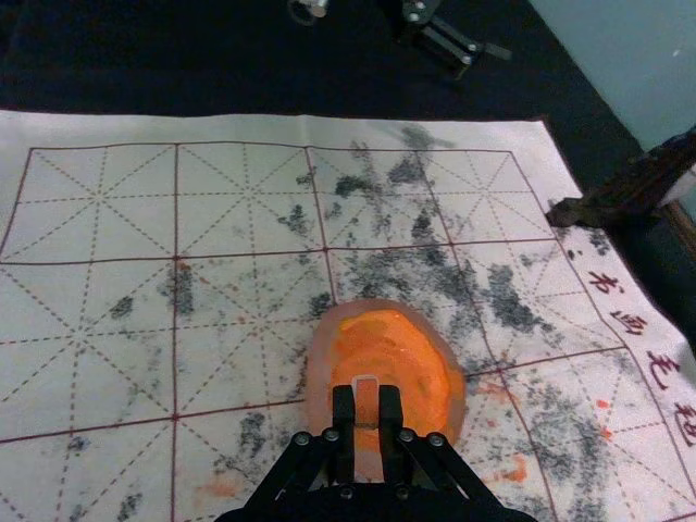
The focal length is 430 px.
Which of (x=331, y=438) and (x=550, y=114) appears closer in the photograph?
(x=331, y=438)

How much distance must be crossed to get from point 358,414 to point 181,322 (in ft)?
0.474

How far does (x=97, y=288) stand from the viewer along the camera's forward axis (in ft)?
0.826

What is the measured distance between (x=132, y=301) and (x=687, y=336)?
0.386 metres

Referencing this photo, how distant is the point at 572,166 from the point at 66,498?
0.448 m

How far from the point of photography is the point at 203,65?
374mm

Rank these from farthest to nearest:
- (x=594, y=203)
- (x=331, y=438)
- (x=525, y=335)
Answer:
(x=594, y=203) → (x=525, y=335) → (x=331, y=438)

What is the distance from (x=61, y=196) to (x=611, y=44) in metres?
0.556

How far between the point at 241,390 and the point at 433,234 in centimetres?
17.8

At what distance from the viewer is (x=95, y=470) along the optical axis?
8.08 inches

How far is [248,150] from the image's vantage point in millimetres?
331

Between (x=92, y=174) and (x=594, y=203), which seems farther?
(x=594, y=203)

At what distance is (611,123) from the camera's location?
1.490 ft

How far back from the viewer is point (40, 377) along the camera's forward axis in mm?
222

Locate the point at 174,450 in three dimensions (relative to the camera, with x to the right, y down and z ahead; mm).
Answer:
(-87, 96, 216)

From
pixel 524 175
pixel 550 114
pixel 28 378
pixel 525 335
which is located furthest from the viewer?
pixel 550 114

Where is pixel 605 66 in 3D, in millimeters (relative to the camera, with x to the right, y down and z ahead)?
(293, -219, 478)

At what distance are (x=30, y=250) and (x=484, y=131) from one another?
37.4 centimetres

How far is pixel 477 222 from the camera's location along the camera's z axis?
13.45 inches

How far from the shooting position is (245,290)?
0.270 meters

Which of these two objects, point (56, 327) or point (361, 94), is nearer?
point (56, 327)

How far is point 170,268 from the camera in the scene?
268mm

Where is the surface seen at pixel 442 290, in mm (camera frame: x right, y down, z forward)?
(68, 21, 301)
